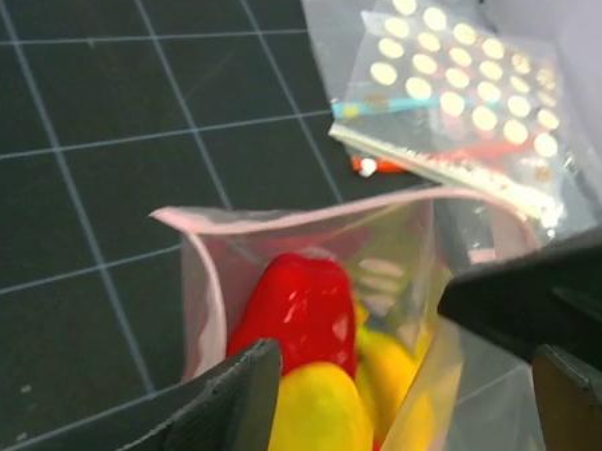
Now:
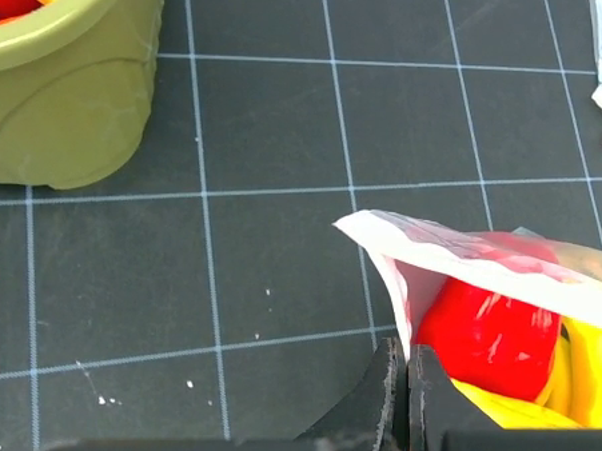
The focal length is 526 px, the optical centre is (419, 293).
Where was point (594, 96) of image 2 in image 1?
[332, 132]
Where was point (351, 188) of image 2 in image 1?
[102, 266]
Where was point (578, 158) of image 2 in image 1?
[329, 188]
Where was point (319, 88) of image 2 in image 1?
[45, 178]
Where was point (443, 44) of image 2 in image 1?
[174, 113]
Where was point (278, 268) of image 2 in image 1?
[34, 363]
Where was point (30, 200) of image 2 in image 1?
out of view
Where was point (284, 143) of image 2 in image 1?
[17, 239]
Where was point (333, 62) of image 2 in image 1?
[56, 149]
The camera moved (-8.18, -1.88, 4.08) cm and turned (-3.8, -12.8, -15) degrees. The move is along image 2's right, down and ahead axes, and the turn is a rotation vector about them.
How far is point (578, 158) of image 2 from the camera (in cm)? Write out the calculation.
Match in image 1: (329, 188)
Lens distortion: small
With the camera's turn undone = (329, 188) rotated by (3.8, 12.8, 15) degrees = (481, 148)
Shift in x = 481 − 578 = -97 px
Pixels from centre = 481 − 419 = 62 px
Depth = (focal length × move right − pixels from centre × move ahead) ÷ shift = (526 × (-8.18) − 62 × 4.08) ÷ (-97) = (-4302.68 − 252.96) ÷ (-97) = -4555.64 ÷ (-97) = 47.0 cm
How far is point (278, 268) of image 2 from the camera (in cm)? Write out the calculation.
Match in image 1: (34, 363)
Lens distortion: too large to triangulate
Estimated depth ≈ 36.4 cm
